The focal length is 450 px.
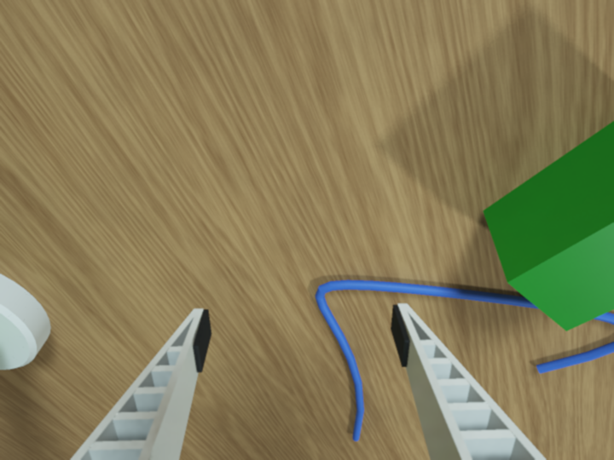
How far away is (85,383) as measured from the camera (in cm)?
35.5

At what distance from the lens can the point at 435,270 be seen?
0.243 meters

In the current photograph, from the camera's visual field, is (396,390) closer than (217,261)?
No

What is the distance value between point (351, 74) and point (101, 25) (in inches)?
4.01

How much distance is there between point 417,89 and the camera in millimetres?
183

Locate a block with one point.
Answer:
(562, 233)

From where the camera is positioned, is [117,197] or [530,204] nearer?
[530,204]

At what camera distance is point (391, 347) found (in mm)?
289

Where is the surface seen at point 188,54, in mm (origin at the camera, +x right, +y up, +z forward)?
(-48, 72, 183)

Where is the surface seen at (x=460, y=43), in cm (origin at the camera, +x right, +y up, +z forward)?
(5.8, 7.0, 17.0)

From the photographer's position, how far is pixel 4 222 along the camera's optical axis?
0.832 feet

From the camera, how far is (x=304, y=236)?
23.8 centimetres

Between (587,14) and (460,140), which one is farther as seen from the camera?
(460,140)

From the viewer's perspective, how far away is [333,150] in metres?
0.204

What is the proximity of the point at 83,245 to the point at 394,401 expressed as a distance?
0.768ft

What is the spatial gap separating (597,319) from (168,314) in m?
0.253

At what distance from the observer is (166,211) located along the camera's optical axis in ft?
0.776

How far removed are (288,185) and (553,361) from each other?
0.655 ft
